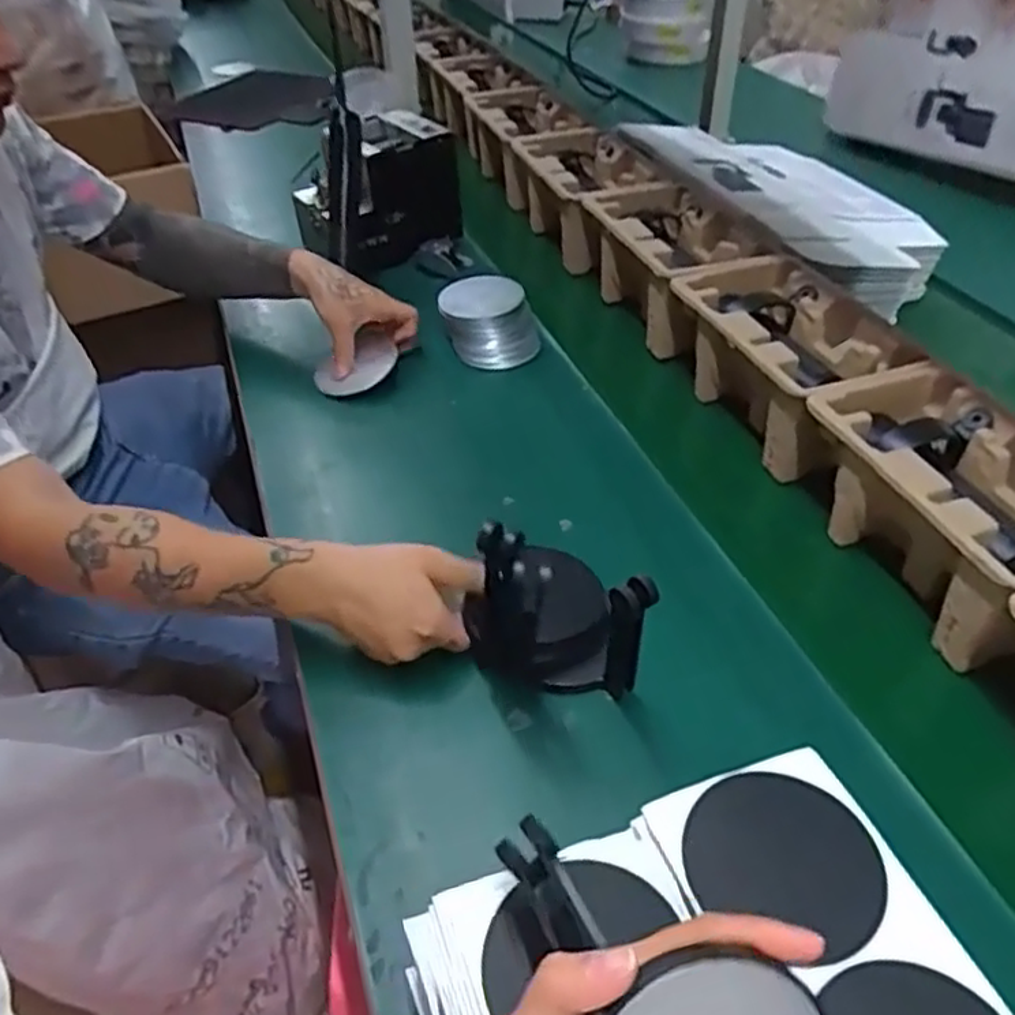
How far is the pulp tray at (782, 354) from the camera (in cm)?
80.3
